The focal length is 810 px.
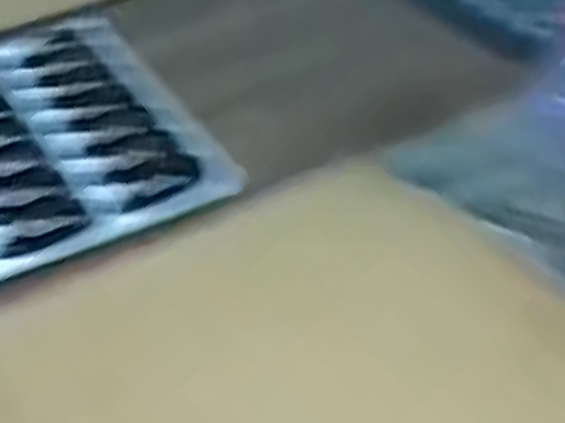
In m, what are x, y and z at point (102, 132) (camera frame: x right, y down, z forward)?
(-0.184, -0.081, 0.819)

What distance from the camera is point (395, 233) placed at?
73.8cm

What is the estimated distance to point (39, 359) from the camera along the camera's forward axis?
2.052 ft

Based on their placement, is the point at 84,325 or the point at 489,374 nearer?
the point at 84,325

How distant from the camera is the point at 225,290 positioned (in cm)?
68.4

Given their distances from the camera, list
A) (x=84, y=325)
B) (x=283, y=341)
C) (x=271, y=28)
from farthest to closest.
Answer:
(x=271, y=28) → (x=283, y=341) → (x=84, y=325)

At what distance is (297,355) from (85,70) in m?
0.42

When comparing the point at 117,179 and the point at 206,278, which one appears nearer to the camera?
the point at 206,278

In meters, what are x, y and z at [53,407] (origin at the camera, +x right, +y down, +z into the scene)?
(-0.183, 0.158, 0.625)

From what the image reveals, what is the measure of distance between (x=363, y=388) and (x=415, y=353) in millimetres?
56

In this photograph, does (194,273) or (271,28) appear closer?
(194,273)

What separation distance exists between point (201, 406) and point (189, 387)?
0.02m

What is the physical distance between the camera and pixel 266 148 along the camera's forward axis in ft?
3.06

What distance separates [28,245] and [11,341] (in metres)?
0.10

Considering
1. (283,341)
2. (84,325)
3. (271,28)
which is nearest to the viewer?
(84,325)

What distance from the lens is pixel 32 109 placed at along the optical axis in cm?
84.8

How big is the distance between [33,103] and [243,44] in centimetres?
27.1

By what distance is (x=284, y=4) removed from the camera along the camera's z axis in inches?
40.78

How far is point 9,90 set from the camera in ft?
2.85

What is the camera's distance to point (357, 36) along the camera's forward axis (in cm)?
103.8

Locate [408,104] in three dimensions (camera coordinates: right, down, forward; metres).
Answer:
(0.146, -0.126, 1.018)

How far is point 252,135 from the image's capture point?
934 mm

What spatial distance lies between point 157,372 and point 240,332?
0.08 m
